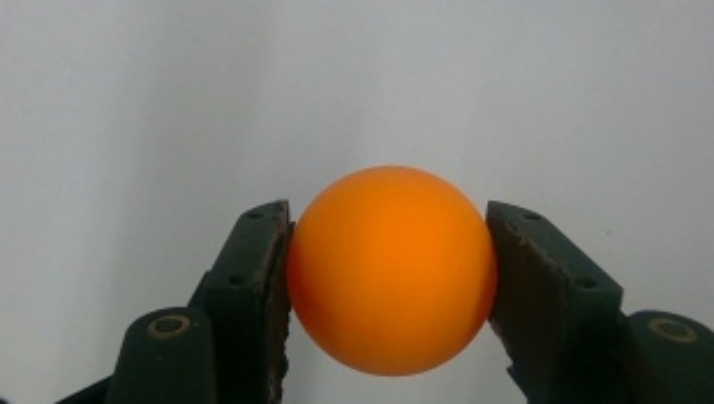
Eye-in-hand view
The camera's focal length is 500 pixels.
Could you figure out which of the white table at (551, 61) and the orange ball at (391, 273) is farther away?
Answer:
The white table.
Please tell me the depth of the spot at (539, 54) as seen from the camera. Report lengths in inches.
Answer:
9.1 inches.
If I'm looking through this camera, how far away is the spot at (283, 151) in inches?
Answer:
9.4 inches.
